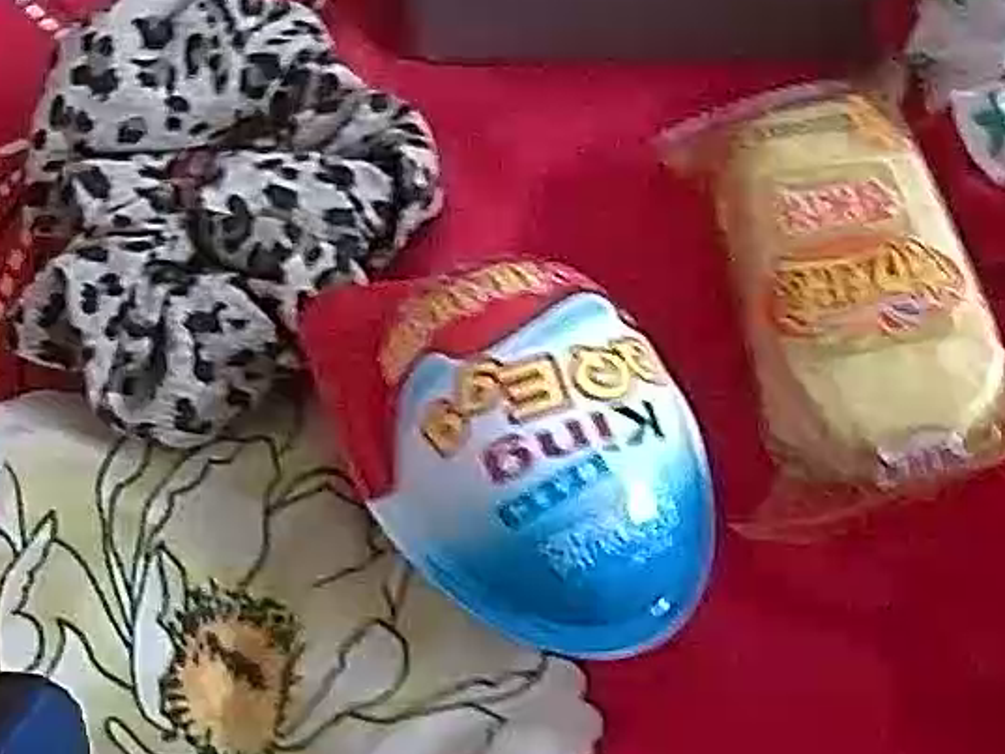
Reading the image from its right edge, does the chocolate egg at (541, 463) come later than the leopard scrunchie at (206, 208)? No
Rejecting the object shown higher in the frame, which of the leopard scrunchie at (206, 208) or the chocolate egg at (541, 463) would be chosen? The chocolate egg
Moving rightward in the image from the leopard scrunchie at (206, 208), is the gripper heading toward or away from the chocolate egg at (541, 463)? Toward
